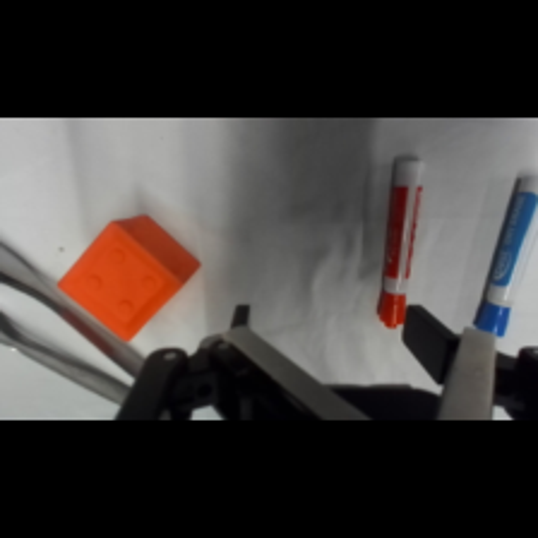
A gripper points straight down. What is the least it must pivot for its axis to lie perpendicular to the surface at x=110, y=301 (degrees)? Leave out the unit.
1
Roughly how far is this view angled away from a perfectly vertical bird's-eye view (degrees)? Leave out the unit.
14
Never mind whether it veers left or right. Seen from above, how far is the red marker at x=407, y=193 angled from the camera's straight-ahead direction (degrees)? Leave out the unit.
5
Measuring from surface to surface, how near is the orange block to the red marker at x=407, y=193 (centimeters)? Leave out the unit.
14.3
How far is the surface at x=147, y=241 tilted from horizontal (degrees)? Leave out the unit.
88
